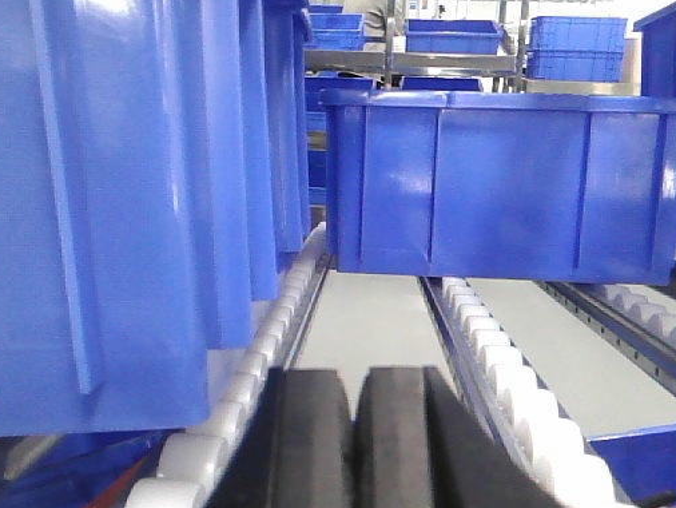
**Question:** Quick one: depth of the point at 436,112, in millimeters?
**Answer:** about 595 millimeters

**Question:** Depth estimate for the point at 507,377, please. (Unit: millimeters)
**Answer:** about 413 millimeters

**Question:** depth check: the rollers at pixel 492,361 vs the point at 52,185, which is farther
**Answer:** the rollers at pixel 492,361

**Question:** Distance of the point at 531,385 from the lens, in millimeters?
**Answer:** about 404 millimeters

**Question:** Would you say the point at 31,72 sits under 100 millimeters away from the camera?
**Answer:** no

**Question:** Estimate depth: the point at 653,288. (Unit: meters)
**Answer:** about 0.636 meters

